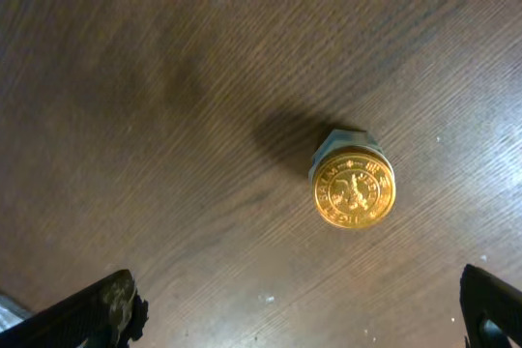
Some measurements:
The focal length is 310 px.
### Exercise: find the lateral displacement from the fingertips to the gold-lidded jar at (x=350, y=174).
right by 29 mm

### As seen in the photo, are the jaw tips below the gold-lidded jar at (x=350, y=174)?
yes

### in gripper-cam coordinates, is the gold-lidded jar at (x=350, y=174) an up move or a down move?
up

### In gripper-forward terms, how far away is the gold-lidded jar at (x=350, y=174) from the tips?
roughly 58 mm

